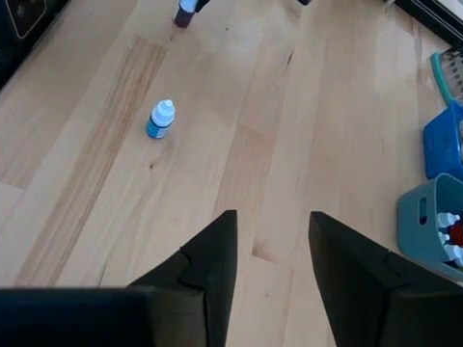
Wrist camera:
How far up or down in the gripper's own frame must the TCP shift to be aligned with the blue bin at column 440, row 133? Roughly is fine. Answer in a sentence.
For the arm to point straight at the blue bin at column 440, row 133, its up/down shift in the tool frame is 5 cm down.
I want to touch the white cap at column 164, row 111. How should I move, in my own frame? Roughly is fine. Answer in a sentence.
The three-part move needed to put the fingertips on the white cap at column 164, row 111 is 8 cm to the left, 1 cm up and 16 cm forward.
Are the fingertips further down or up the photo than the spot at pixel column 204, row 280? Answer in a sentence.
In the photo, the fingertips appear further up.
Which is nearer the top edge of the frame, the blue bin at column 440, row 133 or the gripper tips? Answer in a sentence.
The blue bin at column 440, row 133 is closer to the top edge than the gripper tips.
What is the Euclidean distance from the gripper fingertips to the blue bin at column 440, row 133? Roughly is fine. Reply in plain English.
Distance from the fingertips to the blue bin at column 440, row 133: 44 cm.
